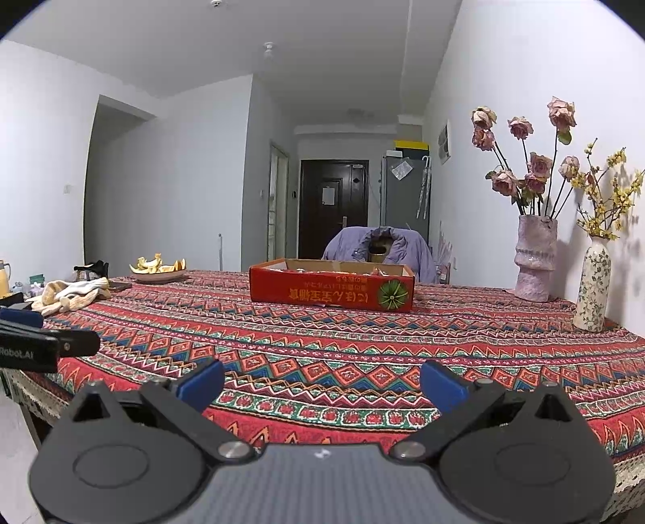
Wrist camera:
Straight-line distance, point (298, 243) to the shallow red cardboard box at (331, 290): 479.6 cm.
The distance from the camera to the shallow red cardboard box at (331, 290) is 57.2 cm.
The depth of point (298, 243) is 526.9 cm.
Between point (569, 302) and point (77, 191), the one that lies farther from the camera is point (77, 191).
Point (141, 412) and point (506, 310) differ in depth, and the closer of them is point (141, 412).
